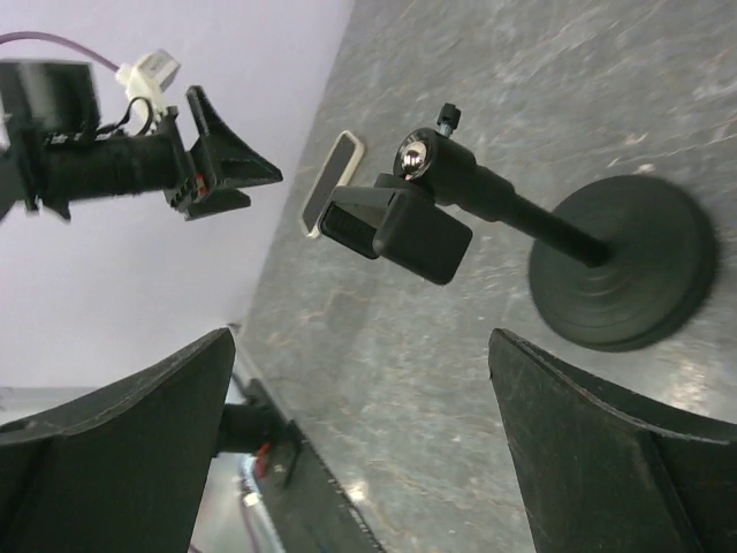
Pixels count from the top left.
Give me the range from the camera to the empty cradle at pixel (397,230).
0.156 meters
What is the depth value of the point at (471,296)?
0.379 meters
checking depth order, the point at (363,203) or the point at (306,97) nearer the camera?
The point at (363,203)
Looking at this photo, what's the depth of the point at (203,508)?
0.745 meters
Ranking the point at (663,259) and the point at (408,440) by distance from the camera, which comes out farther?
The point at (408,440)
